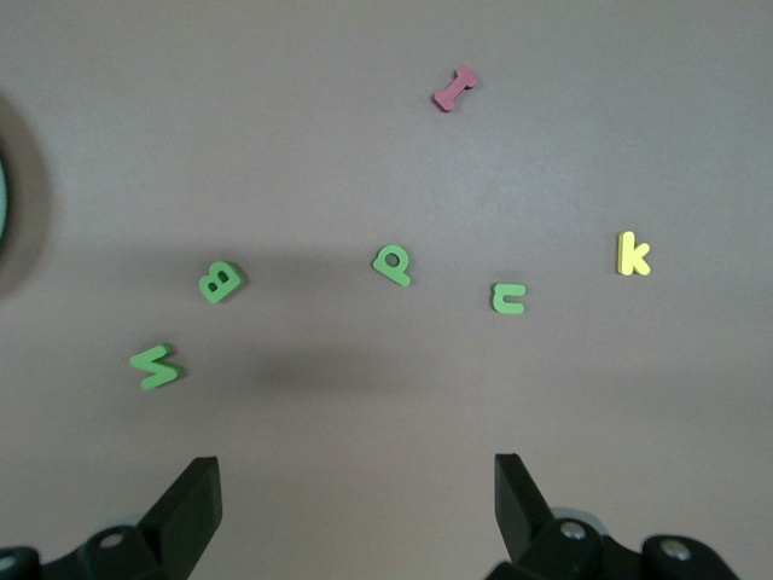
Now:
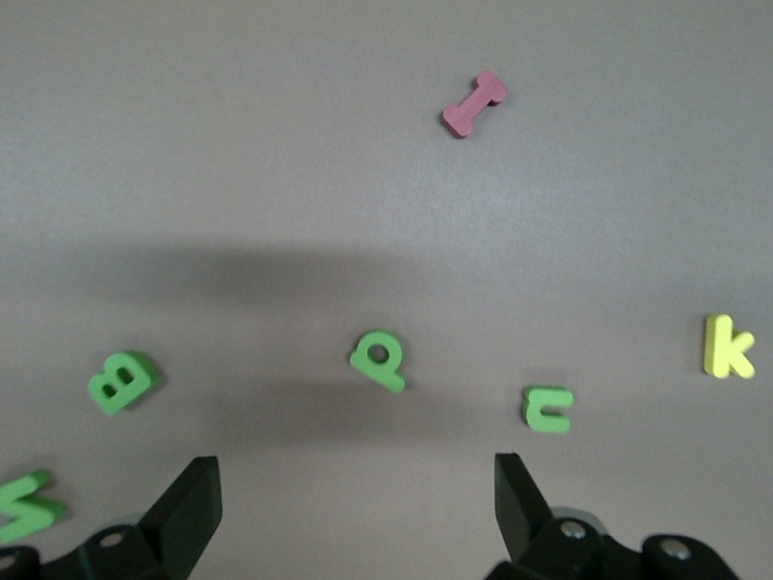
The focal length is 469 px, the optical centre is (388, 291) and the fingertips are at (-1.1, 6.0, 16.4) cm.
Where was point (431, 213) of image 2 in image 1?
[427, 164]
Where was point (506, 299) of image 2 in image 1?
[479, 222]
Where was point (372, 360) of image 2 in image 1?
[388, 264]
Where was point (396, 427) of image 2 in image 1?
[406, 313]
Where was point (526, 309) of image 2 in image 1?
[493, 230]
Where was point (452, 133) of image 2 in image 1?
[440, 108]
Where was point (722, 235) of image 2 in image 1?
[629, 176]
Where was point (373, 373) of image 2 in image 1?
[389, 273]
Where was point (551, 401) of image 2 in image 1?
[510, 292]
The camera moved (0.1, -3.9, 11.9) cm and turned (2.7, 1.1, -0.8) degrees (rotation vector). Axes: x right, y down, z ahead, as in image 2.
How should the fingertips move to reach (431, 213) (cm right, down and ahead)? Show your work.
In image 1: (427, 164)
Lens distortion: small
Without the rotation = (427, 164) rotated by (-2.7, -1.1, 0.8) degrees = (419, 188)
Shift in y = 188 - 213 = -25 px
Pixels from centre = 188 - 291 = -103 px
Depth = (focal length * move down - pixels from centre * move ahead) / shift = (469 * (-3.9) - (-103) * 11.9) / (-25) = (-1829.1 - (-1225.7)) / (-25) = -603.4 / (-25) = 24.1 cm
Right of the camera = (x - centre x) * depth / focal length = (431 - 388) * 24.1 / 469 = 2.2 cm
Down from the camera = (y - centre y) * depth / focal length = (213 - 291) * 24.1 / 469 = -4.0 cm
Offset = (right, down, depth) - fingertips = (2.2, -4.0, 24.1) - (-1.1, 6.0, 16.4) = (3.3, -10.0, 7.7) cm
Between the fingers? no
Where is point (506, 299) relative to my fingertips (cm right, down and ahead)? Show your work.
In image 1: (479, 222)
Lens distortion: small
Without the rotation = (479, 222) rotated by (-2.7, -1.1, 0.8) degrees = (470, 246)
Shift in y = 246 - 299 = -53 px
Pixels from centre = 246 - 291 = -45 px
Depth = (focal length * move down - pixels from centre * move ahead) / shift = (469 * (-3.9) - (-45) * 11.9) / (-53) = (-1829.1 - (-535.5)) / (-53) = -1293.6 / (-53) = 24.4 cm
Right of the camera = (x - centre x) * depth / focal length = (506 - 388) * 24.4 / 469 = 6.1 cm
Down from the camera = (y - centre y) * depth / focal length = (299 - 291) * 24.4 / 469 = 0.4 cm
Offset = (right, down, depth) - fingertips = (6.1, 0.4, 24.4) - (-1.1, 6.0, 16.4) = (7.2, -5.6, 8.0) cm
Between the fingers? no
